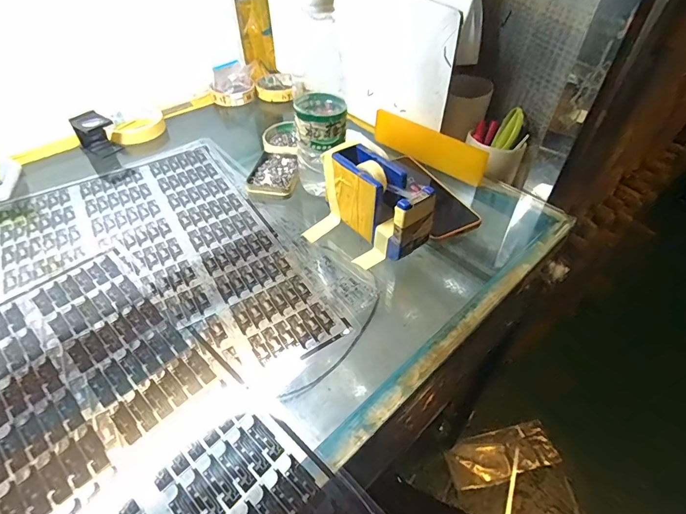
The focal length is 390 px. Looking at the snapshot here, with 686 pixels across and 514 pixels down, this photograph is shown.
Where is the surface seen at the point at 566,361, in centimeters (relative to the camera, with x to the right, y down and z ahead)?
(66.7, 31.3, 113.4)

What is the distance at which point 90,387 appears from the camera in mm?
325

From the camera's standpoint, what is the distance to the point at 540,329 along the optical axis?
3.743ft

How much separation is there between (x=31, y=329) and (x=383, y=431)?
0.88 meters

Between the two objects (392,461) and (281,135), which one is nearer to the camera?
(281,135)

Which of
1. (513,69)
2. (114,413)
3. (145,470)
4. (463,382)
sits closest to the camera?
(145,470)

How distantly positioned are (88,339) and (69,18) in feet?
2.13

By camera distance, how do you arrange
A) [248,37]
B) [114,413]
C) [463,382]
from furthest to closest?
[463,382]
[248,37]
[114,413]

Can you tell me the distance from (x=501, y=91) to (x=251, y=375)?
21.04 inches

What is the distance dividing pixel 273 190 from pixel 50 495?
0.35m

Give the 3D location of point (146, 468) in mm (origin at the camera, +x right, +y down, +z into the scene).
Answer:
(-139, 150, 280)

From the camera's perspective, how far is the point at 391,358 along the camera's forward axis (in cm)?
54.2

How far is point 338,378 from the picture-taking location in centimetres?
50.6

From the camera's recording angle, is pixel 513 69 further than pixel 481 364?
No

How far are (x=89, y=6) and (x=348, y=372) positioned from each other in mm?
772

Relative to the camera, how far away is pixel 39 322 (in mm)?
371

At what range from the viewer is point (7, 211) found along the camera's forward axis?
49.2 cm

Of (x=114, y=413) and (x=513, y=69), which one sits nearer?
(x=114, y=413)

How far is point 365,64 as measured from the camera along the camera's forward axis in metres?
0.60

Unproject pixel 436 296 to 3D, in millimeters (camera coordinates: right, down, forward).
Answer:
(199, 83, 811)

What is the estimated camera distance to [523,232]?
52.8 centimetres

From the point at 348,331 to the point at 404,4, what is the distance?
43.4 cm

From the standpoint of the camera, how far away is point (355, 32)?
59.2 cm
